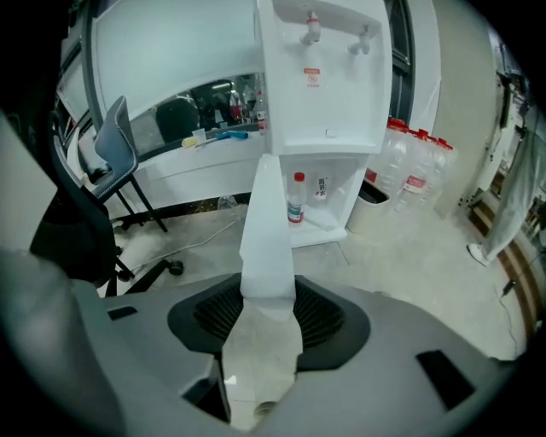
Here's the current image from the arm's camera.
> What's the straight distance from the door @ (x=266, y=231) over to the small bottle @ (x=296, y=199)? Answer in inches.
About 12.8in, straight-line.
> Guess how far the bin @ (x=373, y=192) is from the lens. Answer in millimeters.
Roughly 529mm from the viewpoint.
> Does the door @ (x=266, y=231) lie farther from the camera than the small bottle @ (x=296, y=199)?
No
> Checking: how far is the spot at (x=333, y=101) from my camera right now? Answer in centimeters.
Approximately 21.7cm.
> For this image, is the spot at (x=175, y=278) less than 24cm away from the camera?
No
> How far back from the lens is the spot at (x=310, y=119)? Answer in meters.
About 0.244m from the camera.
